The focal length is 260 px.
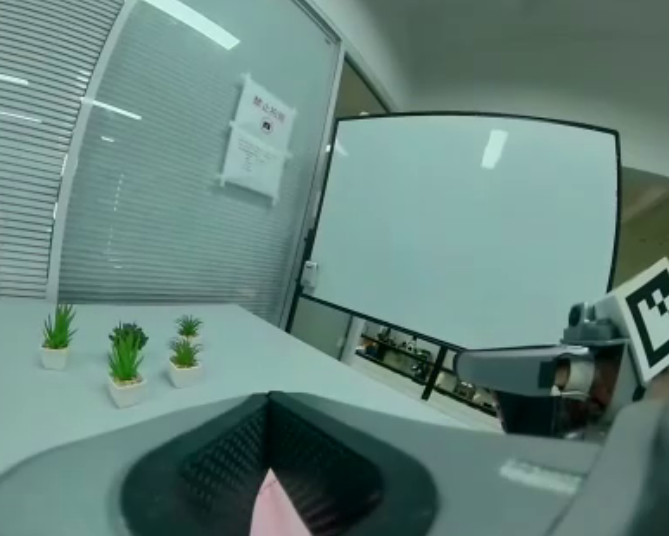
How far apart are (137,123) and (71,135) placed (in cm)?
21.6

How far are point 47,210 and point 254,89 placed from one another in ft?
3.02

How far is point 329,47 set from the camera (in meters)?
1.28

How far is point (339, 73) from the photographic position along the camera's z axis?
4.512 ft

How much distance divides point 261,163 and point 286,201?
0.802 ft

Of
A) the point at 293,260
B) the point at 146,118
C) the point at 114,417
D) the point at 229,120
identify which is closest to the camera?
the point at 114,417

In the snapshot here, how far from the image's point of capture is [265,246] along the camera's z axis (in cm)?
121.6

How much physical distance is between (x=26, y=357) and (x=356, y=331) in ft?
7.19

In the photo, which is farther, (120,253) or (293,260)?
(293,260)

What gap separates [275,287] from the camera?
1342 millimetres

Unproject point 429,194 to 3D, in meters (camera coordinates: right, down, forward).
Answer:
(0.379, -0.283, 1.029)

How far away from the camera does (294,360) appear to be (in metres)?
0.68

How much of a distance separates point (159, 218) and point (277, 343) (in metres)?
0.59

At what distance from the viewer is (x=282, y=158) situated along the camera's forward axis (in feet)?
3.81

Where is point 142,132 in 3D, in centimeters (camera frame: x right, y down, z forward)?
(-59.5, -45.7, 63.6)

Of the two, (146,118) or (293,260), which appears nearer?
(146,118)

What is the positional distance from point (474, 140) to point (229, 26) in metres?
1.07

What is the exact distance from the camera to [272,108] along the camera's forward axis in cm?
104.3

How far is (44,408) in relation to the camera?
193mm

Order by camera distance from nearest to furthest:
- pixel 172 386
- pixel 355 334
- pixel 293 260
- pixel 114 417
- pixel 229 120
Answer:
1. pixel 114 417
2. pixel 172 386
3. pixel 229 120
4. pixel 293 260
5. pixel 355 334

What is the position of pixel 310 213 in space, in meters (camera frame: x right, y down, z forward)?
(-0.123, -0.293, 1.389)

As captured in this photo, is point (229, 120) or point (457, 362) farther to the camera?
point (229, 120)

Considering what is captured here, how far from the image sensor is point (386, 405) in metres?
0.58
